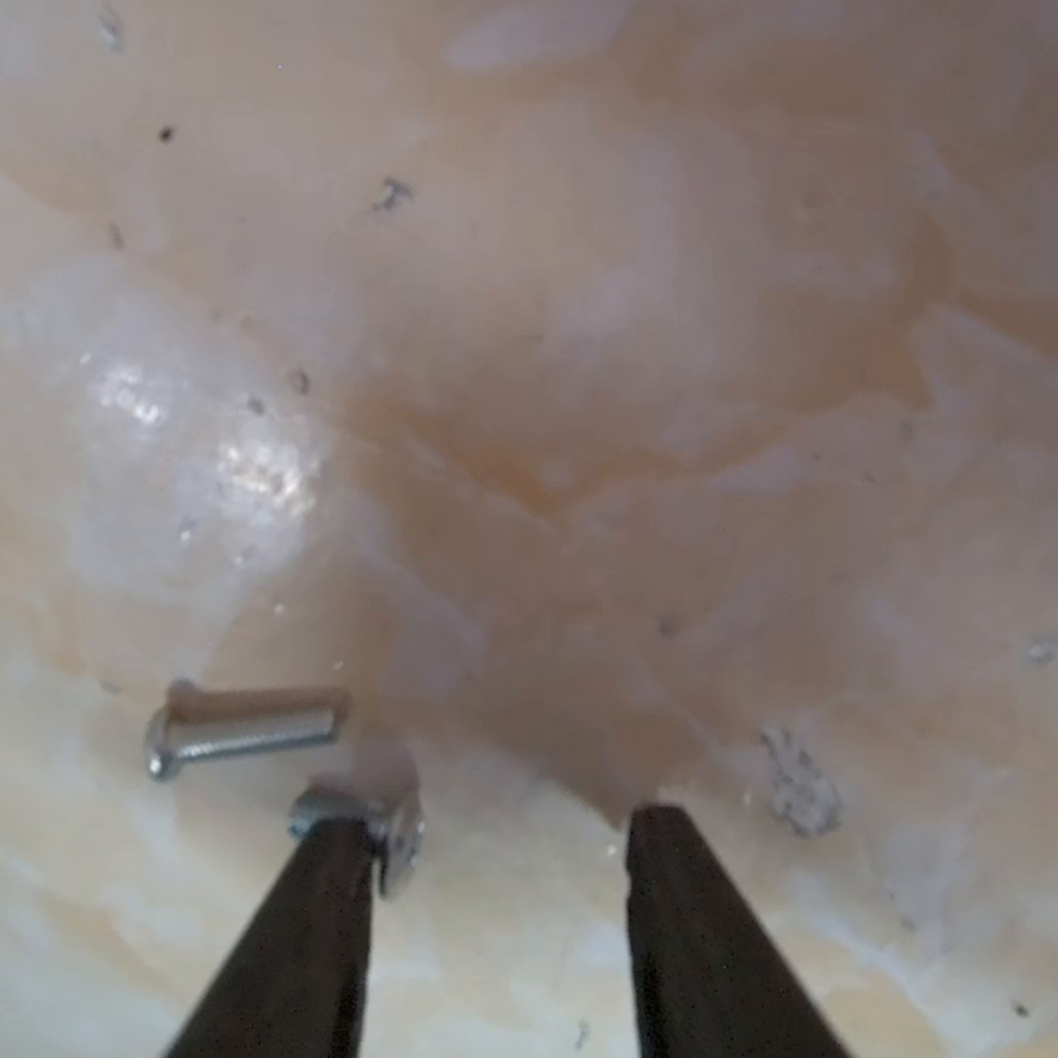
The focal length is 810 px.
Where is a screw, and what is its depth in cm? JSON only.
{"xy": [239, 721], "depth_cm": 9.9}
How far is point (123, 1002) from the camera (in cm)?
11.0
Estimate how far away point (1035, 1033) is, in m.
0.111
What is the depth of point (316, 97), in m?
0.080
